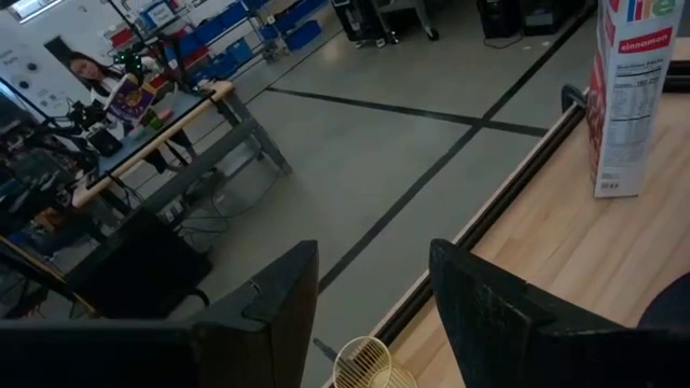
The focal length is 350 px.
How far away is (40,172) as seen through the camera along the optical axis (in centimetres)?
263.2

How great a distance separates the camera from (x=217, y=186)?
2934 millimetres

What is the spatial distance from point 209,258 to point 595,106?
2525 millimetres

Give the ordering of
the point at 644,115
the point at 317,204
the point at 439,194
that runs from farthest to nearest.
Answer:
the point at 317,204 > the point at 439,194 > the point at 644,115

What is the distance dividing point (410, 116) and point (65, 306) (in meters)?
3.081

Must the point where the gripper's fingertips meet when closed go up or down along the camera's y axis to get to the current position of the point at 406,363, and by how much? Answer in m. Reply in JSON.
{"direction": "down", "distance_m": 0.228}

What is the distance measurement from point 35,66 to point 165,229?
2979 mm

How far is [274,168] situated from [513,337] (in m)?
3.164

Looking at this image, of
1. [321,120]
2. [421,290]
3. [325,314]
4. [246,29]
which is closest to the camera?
[421,290]

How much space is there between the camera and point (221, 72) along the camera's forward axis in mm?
5081

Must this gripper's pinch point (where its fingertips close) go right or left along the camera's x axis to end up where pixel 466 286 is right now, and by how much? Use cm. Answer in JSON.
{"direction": "right", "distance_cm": 1.8}

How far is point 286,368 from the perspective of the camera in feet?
0.232

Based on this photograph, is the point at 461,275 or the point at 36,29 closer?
the point at 461,275

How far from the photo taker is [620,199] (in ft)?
1.778

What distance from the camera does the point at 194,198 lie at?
9.474ft

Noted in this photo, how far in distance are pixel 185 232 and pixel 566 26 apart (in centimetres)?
344.3

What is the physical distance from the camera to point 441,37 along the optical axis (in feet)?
11.833

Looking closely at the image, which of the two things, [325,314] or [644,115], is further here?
[325,314]

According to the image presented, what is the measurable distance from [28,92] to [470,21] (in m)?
4.604

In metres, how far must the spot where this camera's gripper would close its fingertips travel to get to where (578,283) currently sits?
0.498

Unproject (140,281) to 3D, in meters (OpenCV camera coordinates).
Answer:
(-1.205, 0.491, 2.019)

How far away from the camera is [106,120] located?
2.550m

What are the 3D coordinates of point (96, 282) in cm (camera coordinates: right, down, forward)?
(-133.8, 45.5, 184.2)

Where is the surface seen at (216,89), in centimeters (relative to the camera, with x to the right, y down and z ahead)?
(-92.8, -76.0, 245.8)

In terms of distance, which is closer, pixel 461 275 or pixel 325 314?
pixel 461 275

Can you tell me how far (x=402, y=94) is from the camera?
308.5cm

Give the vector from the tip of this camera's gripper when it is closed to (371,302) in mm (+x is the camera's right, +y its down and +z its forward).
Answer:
(105, 483, 1562)
